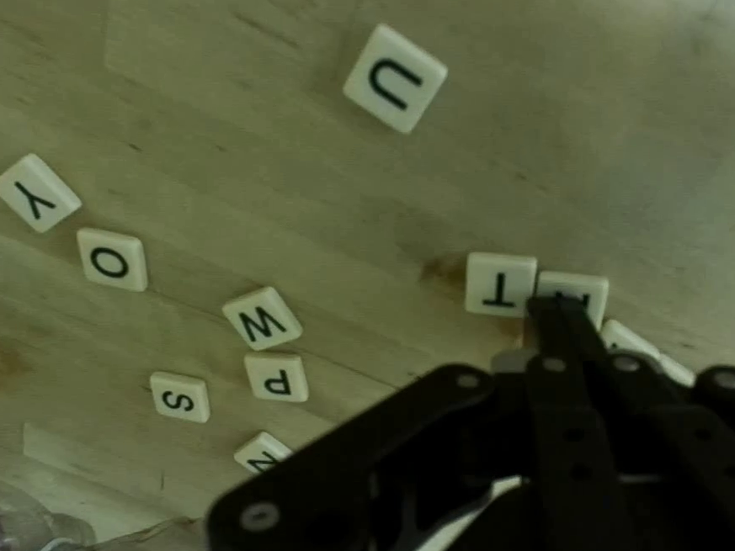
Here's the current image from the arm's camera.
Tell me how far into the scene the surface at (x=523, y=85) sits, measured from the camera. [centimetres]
13.9 cm.
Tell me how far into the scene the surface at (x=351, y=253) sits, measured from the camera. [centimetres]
17.8 cm.
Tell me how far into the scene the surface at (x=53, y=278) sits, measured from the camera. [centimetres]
21.4 cm.
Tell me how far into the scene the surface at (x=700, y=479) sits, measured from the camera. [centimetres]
8.2 cm.
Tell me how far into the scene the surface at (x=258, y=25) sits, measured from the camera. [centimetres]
14.8 cm.
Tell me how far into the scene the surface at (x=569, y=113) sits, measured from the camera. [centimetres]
14.0 cm.
